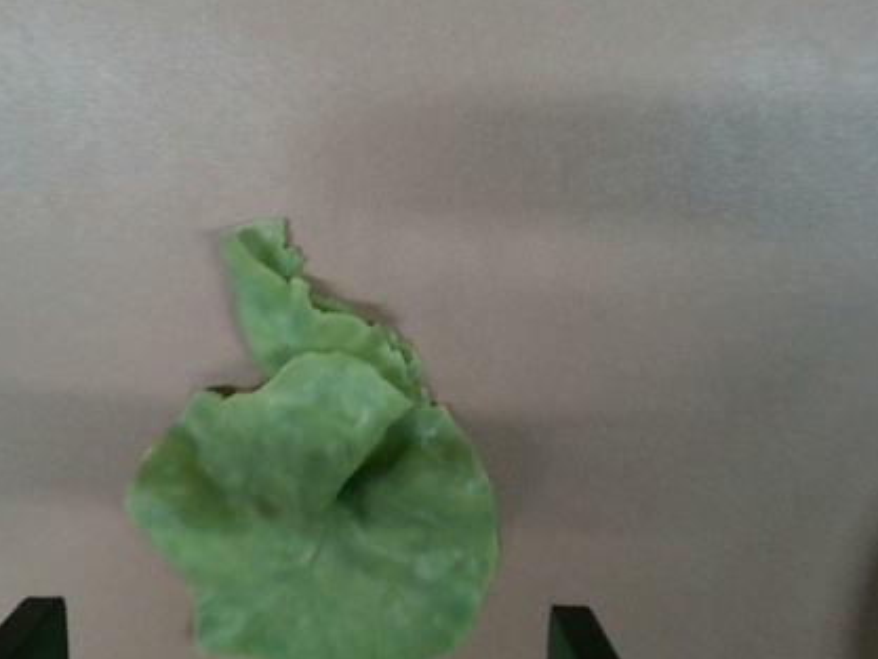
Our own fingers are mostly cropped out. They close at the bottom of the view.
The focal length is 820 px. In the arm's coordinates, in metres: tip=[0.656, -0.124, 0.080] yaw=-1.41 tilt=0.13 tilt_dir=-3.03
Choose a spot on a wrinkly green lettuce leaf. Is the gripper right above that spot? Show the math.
Wrinkly green lettuce leaf: pixel (318, 504)
Spot straight below the gripper: (324, 507)
Gap right in the image ~ -0.002 m
Gap up in the image ~ 0.001 m
Image right, in the arm's axes = (cos(yaw), sin(yaw)) = (cos(-1.41), sin(-1.41)) = (0.160, -0.987)
Image up, in the arm's axes = (-sin(yaw), cos(yaw)) = (0.987, 0.160)
Move = gap right * image right + gap up * image up = -0.002 * (0.160, -0.987) + 0.001 * (0.987, 0.160) = (0.001, 0.002) m
New position = tip + move = (0.656, -0.124) + (0.001, 0.002) = (0.657, -0.122) m
Distance to move = sqrt(0.001**2 + 0.002**2) = 0.002 m
Lined up (within 0.02 m)? 0.002 < 0.02, so yes
